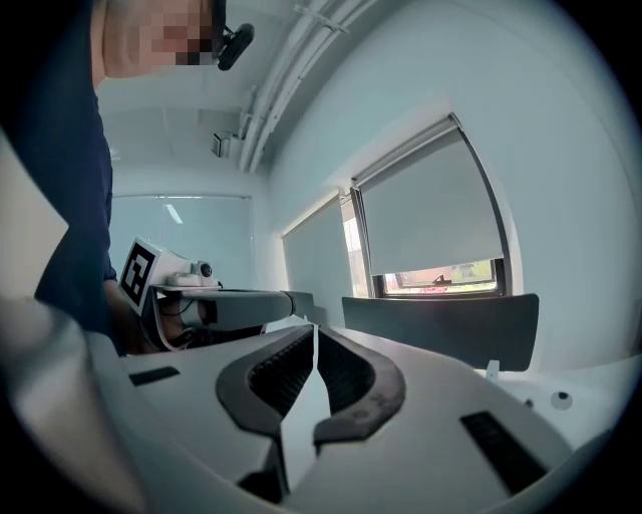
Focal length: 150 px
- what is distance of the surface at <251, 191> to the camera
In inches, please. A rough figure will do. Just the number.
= 83
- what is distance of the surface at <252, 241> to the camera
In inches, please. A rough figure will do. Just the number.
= 79
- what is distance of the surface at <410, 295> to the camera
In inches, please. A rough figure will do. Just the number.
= 36
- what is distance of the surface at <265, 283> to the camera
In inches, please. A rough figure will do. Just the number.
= 79
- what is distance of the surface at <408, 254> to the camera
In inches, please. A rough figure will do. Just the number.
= 30
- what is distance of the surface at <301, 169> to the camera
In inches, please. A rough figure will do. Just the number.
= 52
